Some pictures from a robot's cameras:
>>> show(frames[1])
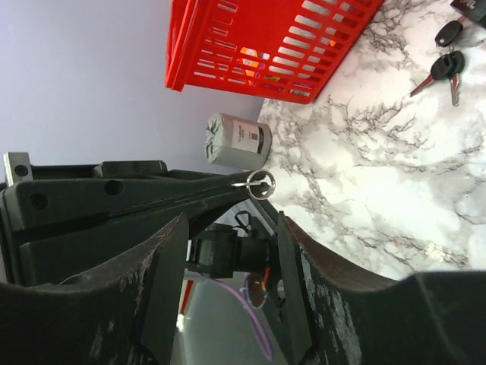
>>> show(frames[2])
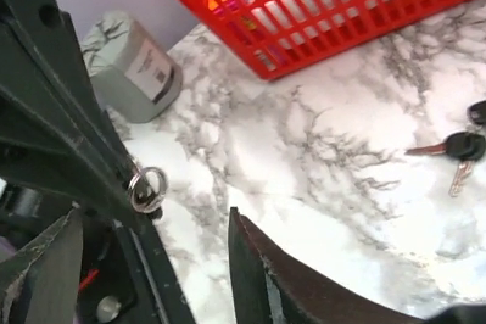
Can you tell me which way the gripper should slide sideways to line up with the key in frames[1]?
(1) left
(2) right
(2) right
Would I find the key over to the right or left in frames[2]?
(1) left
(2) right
(2) right
